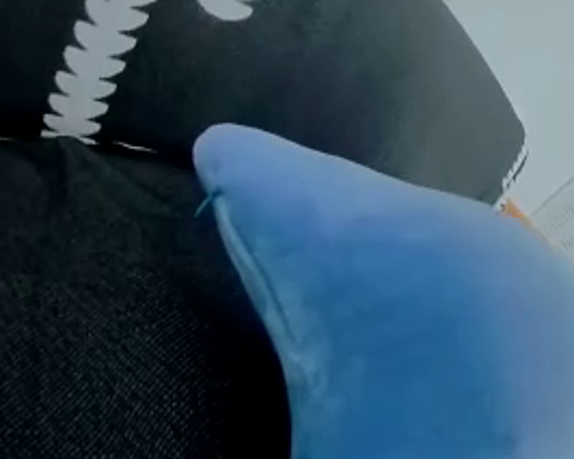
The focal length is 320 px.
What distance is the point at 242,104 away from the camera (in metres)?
0.29

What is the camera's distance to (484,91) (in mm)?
367

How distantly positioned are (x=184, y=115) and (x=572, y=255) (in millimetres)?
928

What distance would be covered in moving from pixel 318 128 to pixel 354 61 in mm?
69

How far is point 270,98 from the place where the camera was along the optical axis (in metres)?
0.29

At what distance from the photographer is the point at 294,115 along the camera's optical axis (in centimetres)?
30.8

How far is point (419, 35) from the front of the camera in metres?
0.30

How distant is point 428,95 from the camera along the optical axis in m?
0.34

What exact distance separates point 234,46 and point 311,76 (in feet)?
0.23

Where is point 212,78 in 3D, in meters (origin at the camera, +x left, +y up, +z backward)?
(0.063, 0.117, -0.275)

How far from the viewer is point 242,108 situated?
0.962ft

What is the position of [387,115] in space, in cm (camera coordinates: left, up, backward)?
(-9.4, 12.1, -33.4)

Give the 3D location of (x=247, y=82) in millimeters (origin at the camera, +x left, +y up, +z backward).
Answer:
(37, 118, -284)

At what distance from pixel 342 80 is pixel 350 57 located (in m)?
0.02

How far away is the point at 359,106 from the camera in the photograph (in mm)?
321

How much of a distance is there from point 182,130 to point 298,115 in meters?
0.10

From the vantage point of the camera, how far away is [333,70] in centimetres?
29.8
